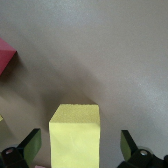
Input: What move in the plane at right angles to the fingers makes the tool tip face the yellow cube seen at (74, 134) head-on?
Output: Left: 0.2 in; up: 0.4 in.
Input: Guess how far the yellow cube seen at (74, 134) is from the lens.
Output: About 5.8 in.
